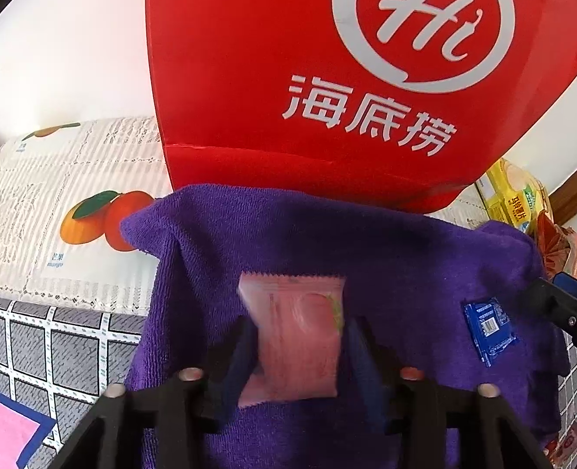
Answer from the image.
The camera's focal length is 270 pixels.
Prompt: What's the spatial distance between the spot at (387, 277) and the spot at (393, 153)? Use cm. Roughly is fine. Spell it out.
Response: eight centimetres

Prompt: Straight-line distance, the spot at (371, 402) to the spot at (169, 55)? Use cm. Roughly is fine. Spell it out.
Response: fifteen centimetres

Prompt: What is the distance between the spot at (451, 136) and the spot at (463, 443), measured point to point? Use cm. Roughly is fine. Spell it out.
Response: fifteen centimetres

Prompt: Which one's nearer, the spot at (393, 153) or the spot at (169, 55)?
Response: the spot at (169, 55)

